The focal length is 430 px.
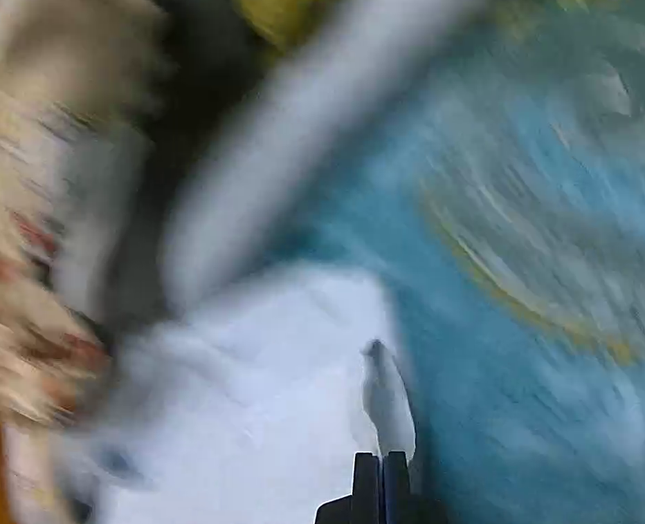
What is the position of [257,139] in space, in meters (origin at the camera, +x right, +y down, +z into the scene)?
(-0.036, -0.067, 0.224)

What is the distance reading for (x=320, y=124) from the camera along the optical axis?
21.2 cm

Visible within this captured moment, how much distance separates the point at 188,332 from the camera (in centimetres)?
24.2

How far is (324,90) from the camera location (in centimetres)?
20.8

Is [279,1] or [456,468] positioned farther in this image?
[279,1]

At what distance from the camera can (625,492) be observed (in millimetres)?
89

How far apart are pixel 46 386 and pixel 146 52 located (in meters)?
0.225

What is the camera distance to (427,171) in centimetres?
18.4

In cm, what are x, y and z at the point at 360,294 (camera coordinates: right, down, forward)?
(1.7, 1.4, 18.4)

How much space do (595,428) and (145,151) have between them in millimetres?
269

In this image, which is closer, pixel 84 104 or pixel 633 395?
pixel 633 395

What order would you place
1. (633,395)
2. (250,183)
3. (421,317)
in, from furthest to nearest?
(250,183), (421,317), (633,395)

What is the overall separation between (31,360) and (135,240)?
11.8cm

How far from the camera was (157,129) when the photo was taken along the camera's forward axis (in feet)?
0.781

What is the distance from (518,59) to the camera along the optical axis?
0.168 m

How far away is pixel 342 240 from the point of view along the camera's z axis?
0.680 ft

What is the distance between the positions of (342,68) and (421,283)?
0.120 m

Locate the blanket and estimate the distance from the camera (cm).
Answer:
(548,363), 12.2 cm
